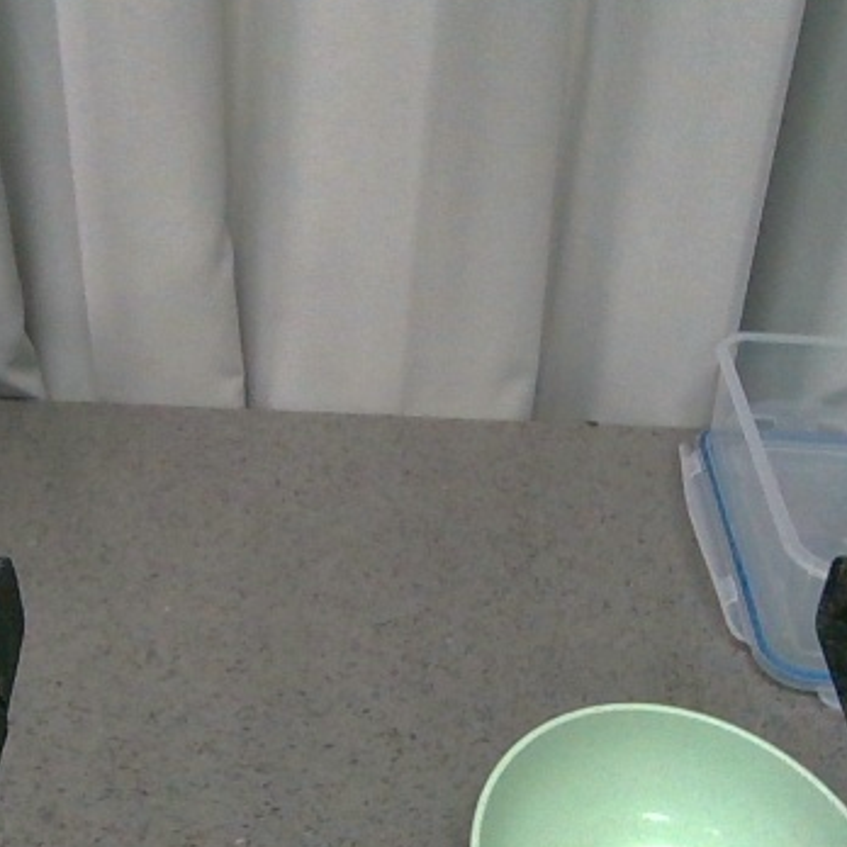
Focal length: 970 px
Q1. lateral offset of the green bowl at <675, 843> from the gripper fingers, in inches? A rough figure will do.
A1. 5 right

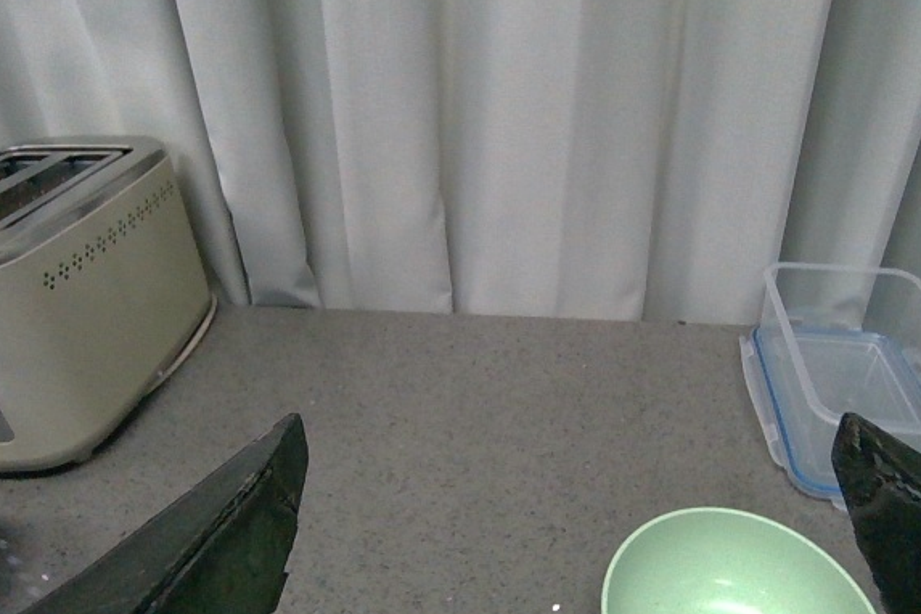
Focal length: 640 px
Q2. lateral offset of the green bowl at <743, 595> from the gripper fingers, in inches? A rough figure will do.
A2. 5 right

